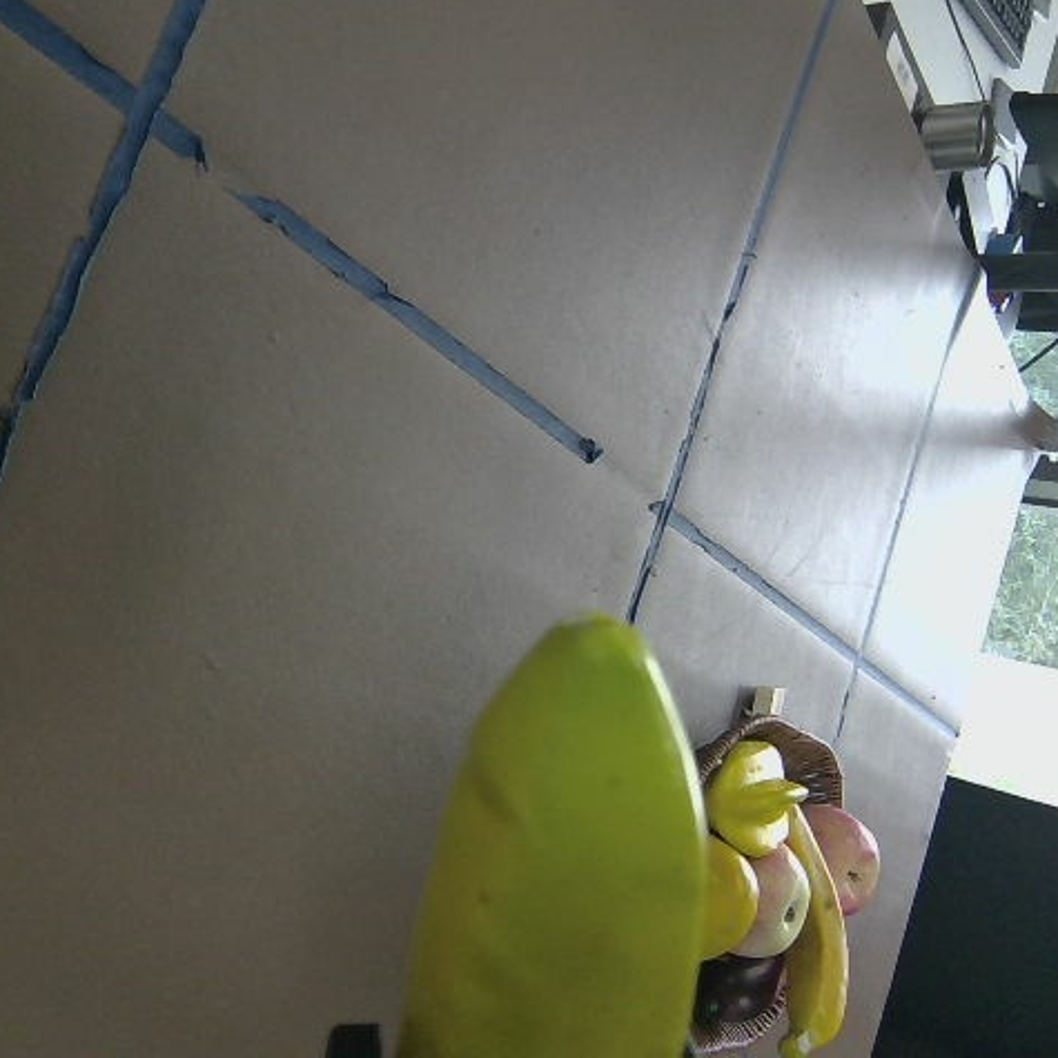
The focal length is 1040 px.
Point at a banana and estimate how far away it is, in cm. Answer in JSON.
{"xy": [562, 912], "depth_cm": 13.6}
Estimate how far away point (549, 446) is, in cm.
53.2
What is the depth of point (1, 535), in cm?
32.6
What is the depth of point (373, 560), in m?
0.45
